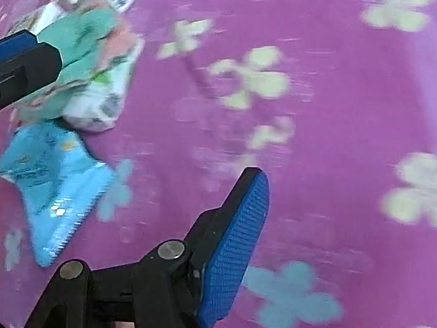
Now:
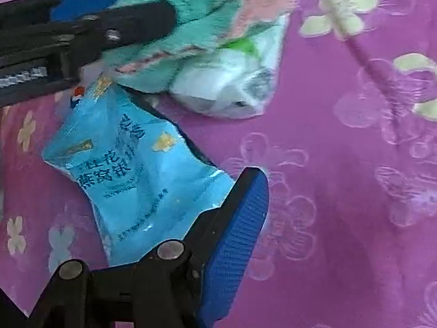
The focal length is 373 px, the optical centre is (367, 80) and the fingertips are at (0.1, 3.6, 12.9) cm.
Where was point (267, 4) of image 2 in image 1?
[120, 44]
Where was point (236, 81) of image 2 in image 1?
[93, 105]
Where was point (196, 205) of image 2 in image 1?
[86, 189]
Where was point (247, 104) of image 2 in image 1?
[101, 120]
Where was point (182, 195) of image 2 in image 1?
[76, 182]
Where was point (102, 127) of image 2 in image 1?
[34, 144]
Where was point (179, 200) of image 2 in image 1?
[75, 186]
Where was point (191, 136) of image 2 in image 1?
[86, 141]
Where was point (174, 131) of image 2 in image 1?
[76, 138]
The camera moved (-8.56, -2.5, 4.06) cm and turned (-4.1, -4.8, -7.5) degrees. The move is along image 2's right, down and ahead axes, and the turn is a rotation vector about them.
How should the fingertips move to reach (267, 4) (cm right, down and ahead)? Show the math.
In image 1: (120, 44)
Lens distortion: too large to triangulate
Depth ≈ 17.7 cm
Right of the camera ≈ -4.9 cm
Down from the camera ≈ -3.7 cm
From the fingertips = (right, down, depth) - fingertips = (-4.9, -3.7, 17.7) - (0.1, 3.6, 12.9) = (-5.0, -7.3, 4.8) cm
Would the fingertips close on that exact spot? no
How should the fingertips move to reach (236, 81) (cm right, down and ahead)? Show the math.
In image 1: (93, 105)
Lens distortion: too large to triangulate
Depth ≈ 17.3 cm
Right of the camera ≈ -6.3 cm
Down from the camera ≈ 0.0 cm
From the fingertips = (right, down, depth) - fingertips = (-6.3, 0.0, 17.3) - (0.1, 3.6, 12.9) = (-6.4, -3.6, 4.4) cm
Would the fingertips close on that exact spot? no
